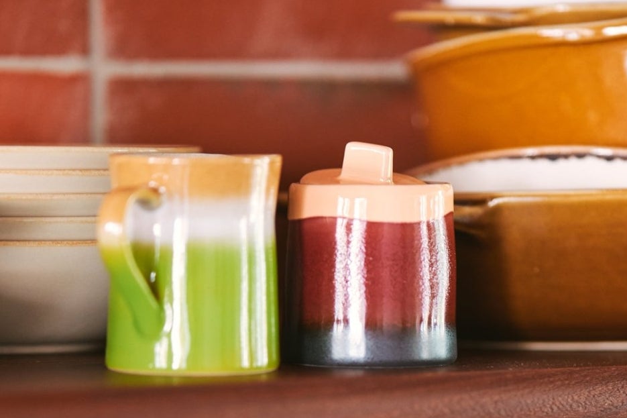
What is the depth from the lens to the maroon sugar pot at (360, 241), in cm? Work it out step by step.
Opposite edges: (367, 143), (367, 366)
Real span across the line of sight ≈ 10.3 cm
Span in pixels = 366 - 143 = 223 px
Focal length ≈ 3050 px
Distance = focal length * real span / span in pixels = 3050 * 10.3 / 223 = 140.9 cm
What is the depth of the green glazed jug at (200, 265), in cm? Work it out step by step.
Opposite edges: (189, 152), (189, 377)
Real span across the line of sight ≈ 10.1 cm
Span in pixels = 377 - 152 = 225 px
Distance = focal length * real span / span in pixels = 3050 * 10.1 / 225 = 136.9 cm
